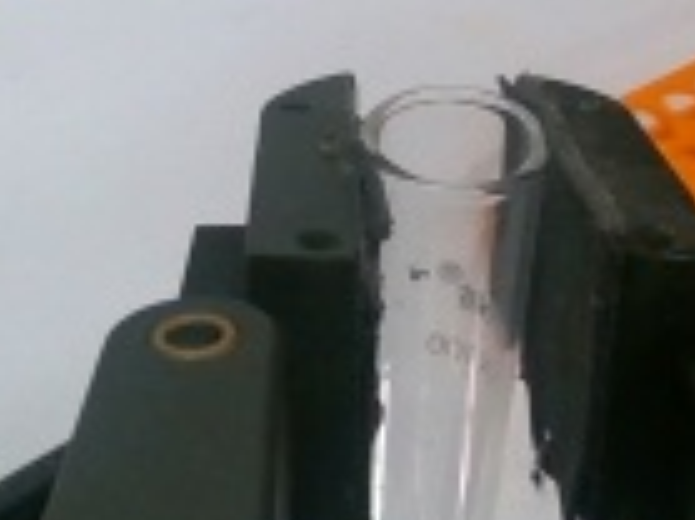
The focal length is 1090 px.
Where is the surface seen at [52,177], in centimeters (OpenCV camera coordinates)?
(-10.2, -2.9, 37.3)

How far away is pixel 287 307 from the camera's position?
0.082 meters

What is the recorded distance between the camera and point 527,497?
31.1 centimetres

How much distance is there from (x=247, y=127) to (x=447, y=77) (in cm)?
9.6

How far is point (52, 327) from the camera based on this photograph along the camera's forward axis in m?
0.325

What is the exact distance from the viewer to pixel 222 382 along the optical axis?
70mm

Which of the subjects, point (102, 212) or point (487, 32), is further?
point (487, 32)

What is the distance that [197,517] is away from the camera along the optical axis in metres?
0.059

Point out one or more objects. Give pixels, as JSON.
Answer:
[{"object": "clear test tube", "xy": [432, 307]}]

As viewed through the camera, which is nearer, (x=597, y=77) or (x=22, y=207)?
(x=22, y=207)

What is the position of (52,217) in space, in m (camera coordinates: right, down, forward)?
(-0.098, -0.014, 0.358)

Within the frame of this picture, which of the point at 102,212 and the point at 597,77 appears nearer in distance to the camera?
the point at 102,212

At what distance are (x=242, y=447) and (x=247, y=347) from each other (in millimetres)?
10

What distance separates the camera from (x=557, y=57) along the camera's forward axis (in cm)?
48.1

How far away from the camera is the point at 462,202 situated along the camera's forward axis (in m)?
0.089

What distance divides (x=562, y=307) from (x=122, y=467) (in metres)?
0.041

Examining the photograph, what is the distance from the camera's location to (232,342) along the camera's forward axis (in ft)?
0.243
